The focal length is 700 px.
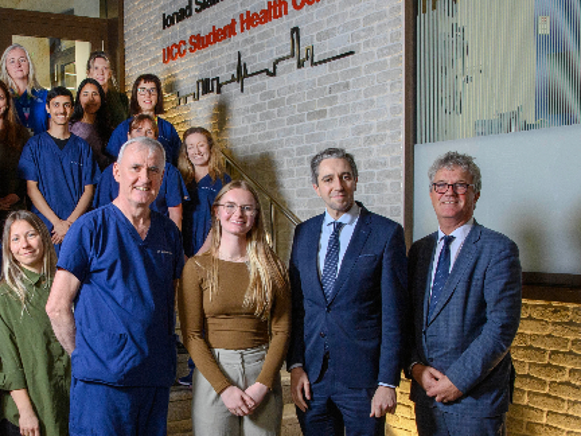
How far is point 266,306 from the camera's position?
245 centimetres

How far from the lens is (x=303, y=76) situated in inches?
201

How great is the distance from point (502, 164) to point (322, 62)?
1600mm

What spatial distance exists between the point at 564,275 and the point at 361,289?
1.49 m

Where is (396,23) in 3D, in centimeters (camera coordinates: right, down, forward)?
(63, -118, 438)

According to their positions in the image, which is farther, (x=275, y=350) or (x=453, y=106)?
(x=453, y=106)

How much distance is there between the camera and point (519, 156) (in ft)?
12.4

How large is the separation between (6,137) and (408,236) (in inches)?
95.5

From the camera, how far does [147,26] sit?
7299 mm

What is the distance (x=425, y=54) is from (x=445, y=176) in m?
1.92

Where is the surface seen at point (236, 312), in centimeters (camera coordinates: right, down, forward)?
(-19, 33, 241)

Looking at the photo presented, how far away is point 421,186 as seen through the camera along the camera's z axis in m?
4.26

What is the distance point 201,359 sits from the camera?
2372 mm

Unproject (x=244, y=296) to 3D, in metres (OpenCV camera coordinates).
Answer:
(-0.16, 0.27, 2.40)

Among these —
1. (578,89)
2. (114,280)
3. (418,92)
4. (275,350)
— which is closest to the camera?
(114,280)

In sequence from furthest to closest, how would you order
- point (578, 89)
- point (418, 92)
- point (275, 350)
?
point (418, 92), point (578, 89), point (275, 350)

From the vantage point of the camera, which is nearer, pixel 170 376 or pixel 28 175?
pixel 170 376

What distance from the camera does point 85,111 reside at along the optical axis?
14.4ft

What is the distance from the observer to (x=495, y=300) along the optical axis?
96.1 inches

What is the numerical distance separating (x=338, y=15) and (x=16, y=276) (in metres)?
3.15

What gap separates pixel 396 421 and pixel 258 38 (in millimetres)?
3063

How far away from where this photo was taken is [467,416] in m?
2.44
